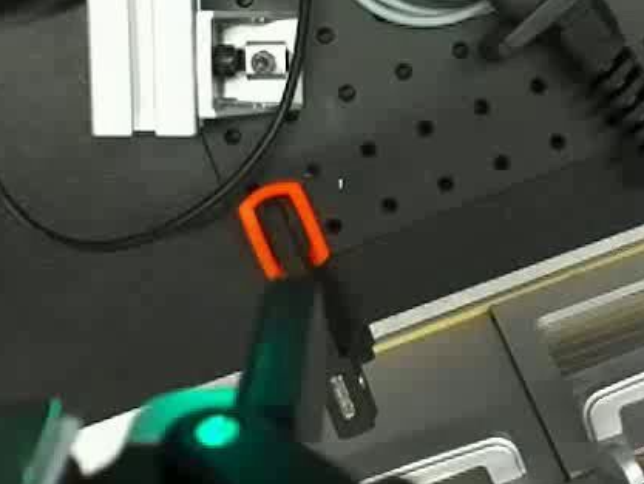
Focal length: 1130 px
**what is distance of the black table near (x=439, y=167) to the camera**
48.1 cm

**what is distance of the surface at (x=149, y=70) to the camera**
45.8 cm

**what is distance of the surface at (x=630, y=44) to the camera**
46.5 cm

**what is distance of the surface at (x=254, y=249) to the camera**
50.5 cm

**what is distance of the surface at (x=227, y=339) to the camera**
51.6 cm

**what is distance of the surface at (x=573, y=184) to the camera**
49.1 cm

